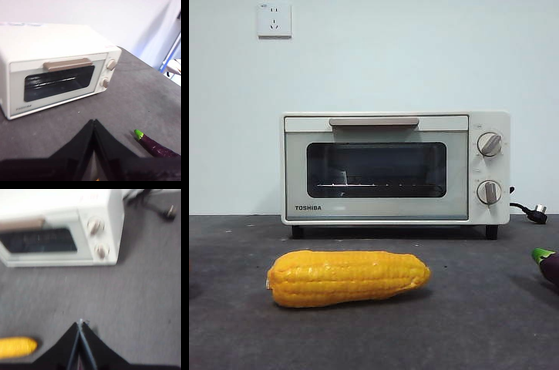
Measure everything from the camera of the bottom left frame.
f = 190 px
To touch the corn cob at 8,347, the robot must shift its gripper 16 centimeters to the left, 20 centimeters down and 24 centimeters forward.
